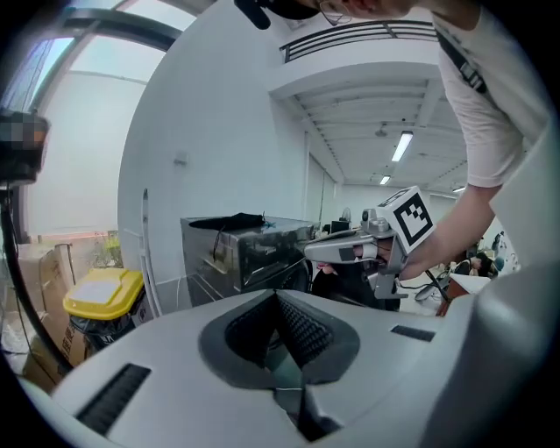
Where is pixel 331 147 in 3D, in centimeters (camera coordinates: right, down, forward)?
(132.8, -196.7, 301.3)

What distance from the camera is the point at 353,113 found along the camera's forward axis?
5.486 feet

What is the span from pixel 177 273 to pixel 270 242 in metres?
0.841

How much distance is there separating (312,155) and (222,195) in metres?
2.579

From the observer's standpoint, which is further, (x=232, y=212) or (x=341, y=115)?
(x=341, y=115)

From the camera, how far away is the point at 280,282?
43.4cm

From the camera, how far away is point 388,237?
140 mm

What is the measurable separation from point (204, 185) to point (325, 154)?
10.671ft

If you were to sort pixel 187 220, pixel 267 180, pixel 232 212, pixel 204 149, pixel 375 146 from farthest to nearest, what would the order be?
pixel 375 146 > pixel 267 180 > pixel 232 212 > pixel 204 149 > pixel 187 220

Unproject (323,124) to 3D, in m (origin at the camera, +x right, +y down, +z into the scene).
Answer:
(0.839, -1.920, 2.124)

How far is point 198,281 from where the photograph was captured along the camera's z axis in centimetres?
48.1

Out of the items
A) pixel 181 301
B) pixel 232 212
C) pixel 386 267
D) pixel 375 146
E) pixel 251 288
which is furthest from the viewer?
pixel 375 146

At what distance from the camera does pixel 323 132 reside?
2412mm

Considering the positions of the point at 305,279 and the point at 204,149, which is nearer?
the point at 305,279

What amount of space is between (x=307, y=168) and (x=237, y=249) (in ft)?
7.406

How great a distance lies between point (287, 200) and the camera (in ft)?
6.050

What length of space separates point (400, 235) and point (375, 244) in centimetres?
3.5

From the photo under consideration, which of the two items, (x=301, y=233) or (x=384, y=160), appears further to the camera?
(x=384, y=160)

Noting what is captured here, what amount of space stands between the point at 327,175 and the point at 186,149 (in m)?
4.147

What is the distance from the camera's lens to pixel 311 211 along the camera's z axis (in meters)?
3.197

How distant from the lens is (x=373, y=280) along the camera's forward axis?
6.55 inches

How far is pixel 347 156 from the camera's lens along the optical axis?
11.005ft

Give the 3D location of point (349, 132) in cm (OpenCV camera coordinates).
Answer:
(142.9, -189.1, 224.5)
